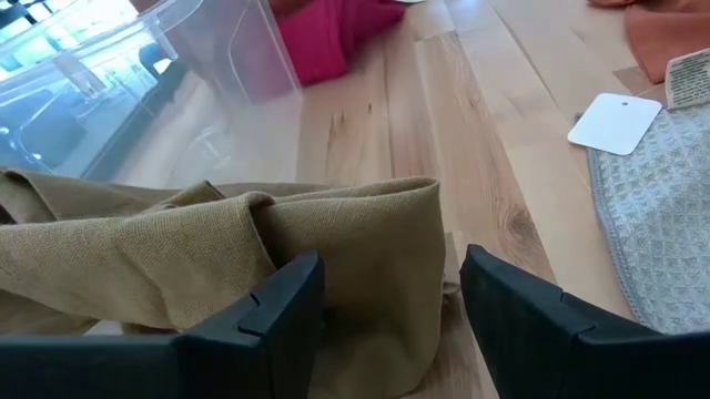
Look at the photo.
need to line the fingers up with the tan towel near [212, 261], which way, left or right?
Left.
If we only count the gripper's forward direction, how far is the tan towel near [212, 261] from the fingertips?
0.7 centimetres.
